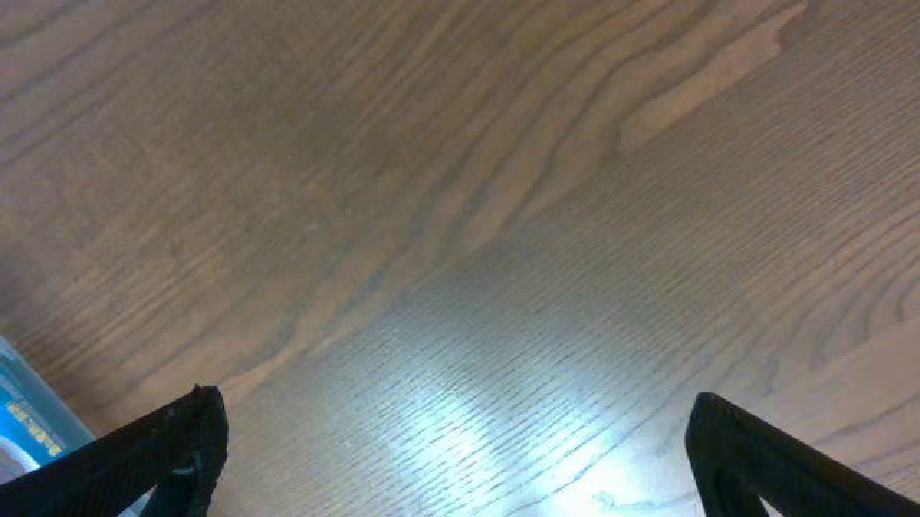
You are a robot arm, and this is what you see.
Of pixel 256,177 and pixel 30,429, pixel 256,177 is lower.
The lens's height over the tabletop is 27cm.
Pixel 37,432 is 3cm above the tabletop.
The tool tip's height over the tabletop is 19cm.
